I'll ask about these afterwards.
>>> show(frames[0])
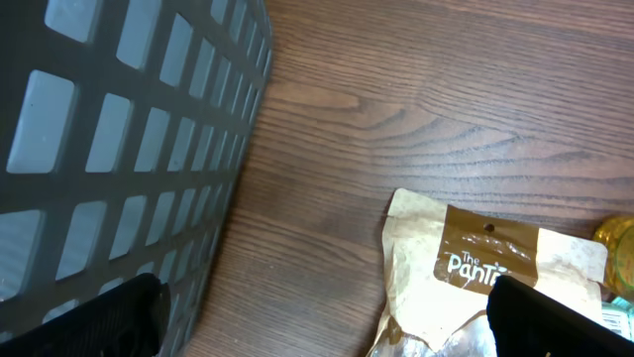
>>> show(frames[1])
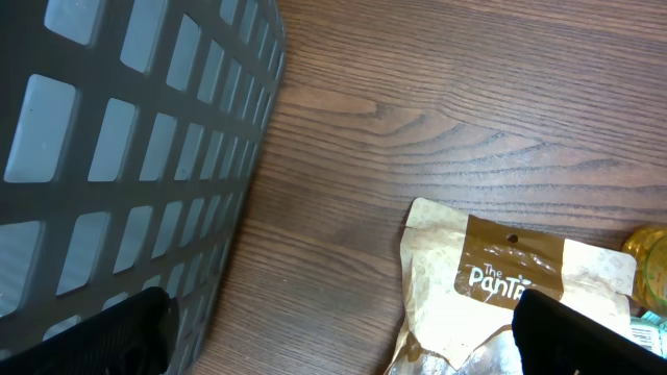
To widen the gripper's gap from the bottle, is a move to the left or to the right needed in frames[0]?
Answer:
left
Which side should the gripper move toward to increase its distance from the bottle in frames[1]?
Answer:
left
